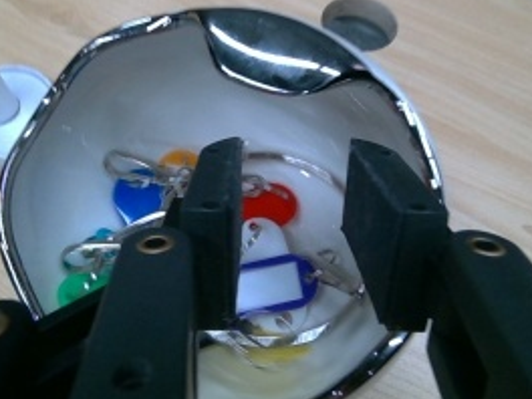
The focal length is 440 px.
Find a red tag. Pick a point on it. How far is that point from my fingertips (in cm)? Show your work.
Where the fingertips would meet: pixel (293, 186), depth ≈ 11.2 cm
Red tag: pixel (273, 210), depth ≈ 19.1 cm
Ahead = object depth - fingertip depth = 19.1 - 11.2 = 7.9 cm
Right of the fingertips ≈ -0.3 cm
Down from the fingertips ≈ 1.5 cm
Total distance = √(ahead² + right² + down²) = √(7.9² + (-0.3)² + 1.5²) = 8.0 cm
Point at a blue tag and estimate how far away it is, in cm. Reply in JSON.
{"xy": [134, 200], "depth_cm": 18.3}
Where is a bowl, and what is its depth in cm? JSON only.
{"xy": [17, 192], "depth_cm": 13.3}
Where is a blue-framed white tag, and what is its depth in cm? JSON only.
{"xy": [277, 285], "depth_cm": 17.3}
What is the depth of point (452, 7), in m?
0.292
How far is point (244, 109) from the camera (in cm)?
18.9
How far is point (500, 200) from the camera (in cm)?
22.7
